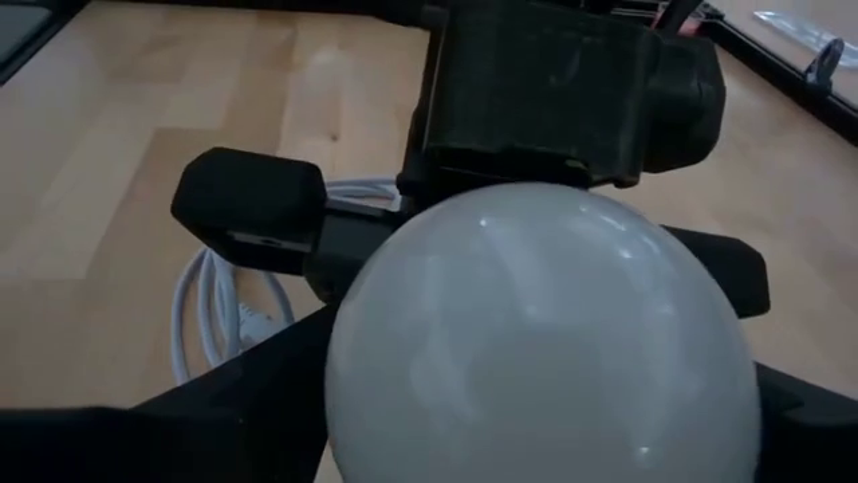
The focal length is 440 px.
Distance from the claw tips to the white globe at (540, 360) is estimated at 51 mm.
